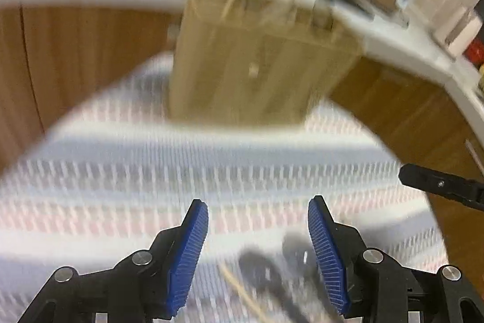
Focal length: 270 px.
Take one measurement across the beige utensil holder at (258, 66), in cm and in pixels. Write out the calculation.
Actual span ≈ 14.7 cm
Opposite edges: (255, 126), (277, 0)
Apparent span = √((277 - 255)² + (126 - 0)²) = 128 px
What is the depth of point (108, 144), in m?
0.25
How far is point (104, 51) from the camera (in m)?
0.35
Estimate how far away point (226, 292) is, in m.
0.21
